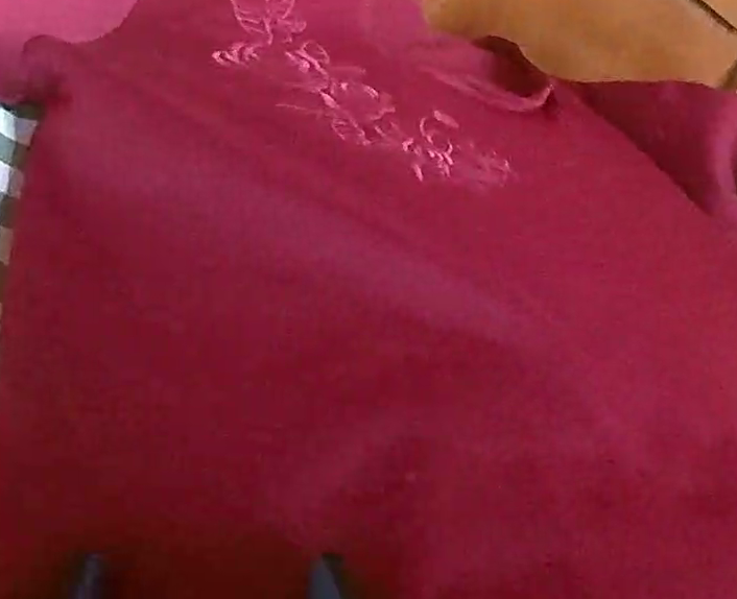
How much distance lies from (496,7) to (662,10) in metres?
0.159

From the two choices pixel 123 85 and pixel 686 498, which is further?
pixel 123 85

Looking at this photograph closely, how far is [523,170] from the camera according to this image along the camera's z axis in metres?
0.256

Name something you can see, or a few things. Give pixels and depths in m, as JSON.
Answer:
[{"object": "magenta long-sleeved shirt", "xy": [359, 301], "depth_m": 0.165}]

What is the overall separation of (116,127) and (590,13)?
45.6cm

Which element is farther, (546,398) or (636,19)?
(636,19)

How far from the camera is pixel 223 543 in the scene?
0.111 m

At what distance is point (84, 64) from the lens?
0.640 feet

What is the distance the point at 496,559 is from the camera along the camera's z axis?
0.420 ft

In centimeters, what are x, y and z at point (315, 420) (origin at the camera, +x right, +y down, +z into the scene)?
(-1.1, 2.6, 13.7)

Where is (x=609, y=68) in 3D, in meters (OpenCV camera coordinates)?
(0.225, -0.210, 0.528)

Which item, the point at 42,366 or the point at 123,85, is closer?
the point at 42,366

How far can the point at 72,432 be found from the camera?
11.5 cm

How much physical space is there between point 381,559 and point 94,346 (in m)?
0.076

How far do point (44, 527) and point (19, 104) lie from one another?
0.493 ft

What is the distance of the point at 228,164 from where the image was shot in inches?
7.18

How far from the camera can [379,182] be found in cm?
20.6

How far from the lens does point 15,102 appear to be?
0.186 metres
